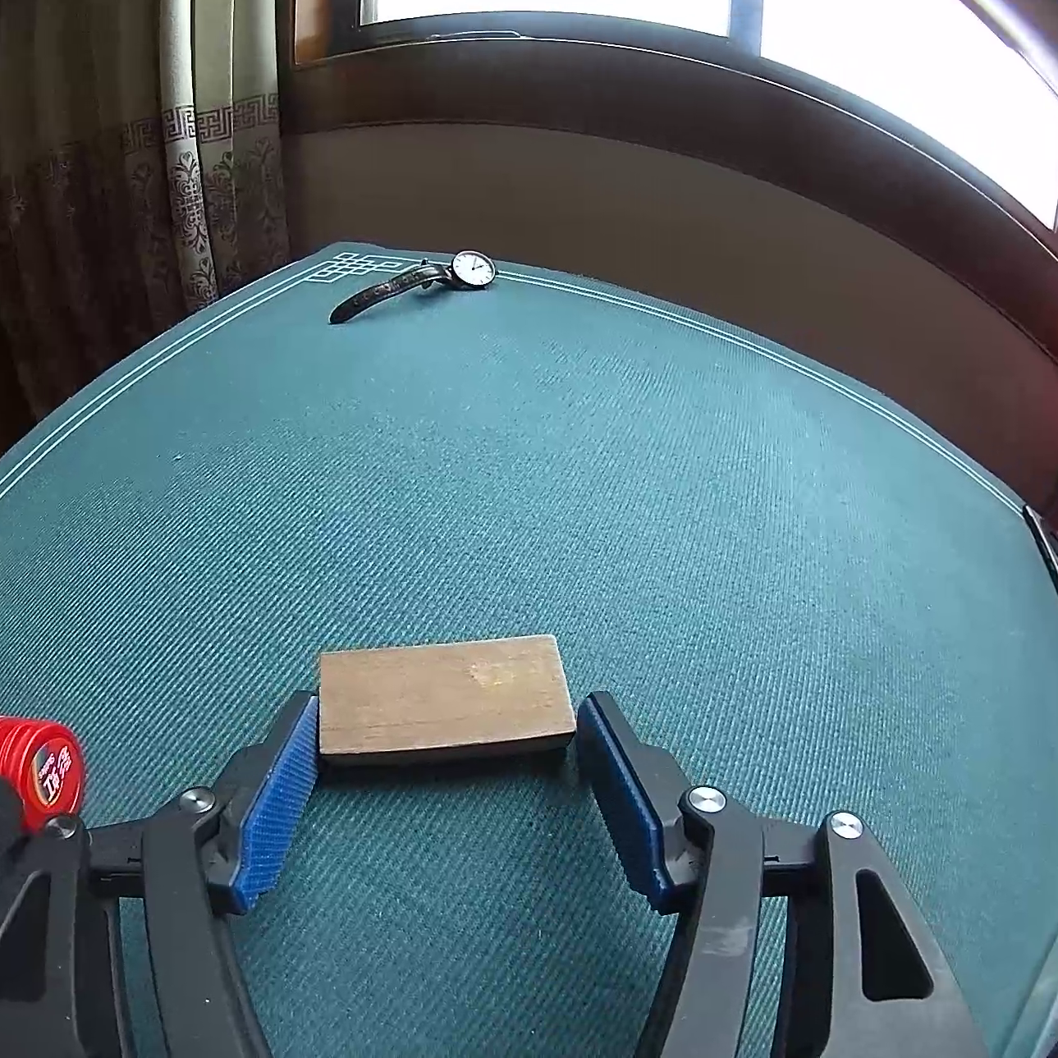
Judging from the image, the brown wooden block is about 59 mm long.
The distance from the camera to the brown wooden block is 115 mm.
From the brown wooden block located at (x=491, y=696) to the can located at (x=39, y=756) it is 118 mm.
